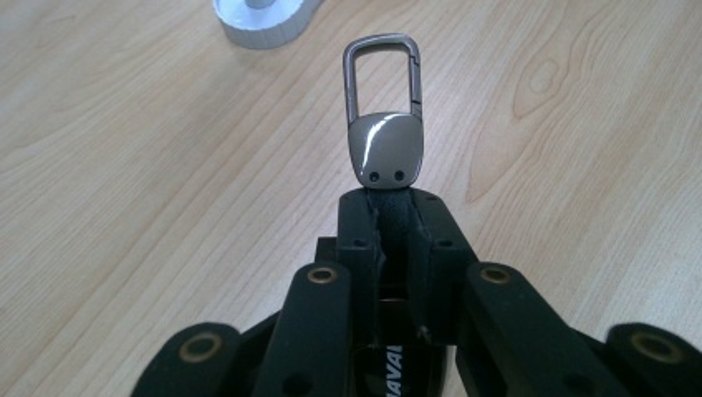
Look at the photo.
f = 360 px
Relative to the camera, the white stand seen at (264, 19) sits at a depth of 21.1 cm.
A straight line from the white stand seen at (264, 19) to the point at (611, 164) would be 20.7 cm long.
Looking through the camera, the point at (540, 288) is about 16.5 cm away.
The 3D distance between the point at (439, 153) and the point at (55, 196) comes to 21.4 cm.
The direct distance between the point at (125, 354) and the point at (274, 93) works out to 15.6 cm.
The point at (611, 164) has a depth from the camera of 18.1 cm.
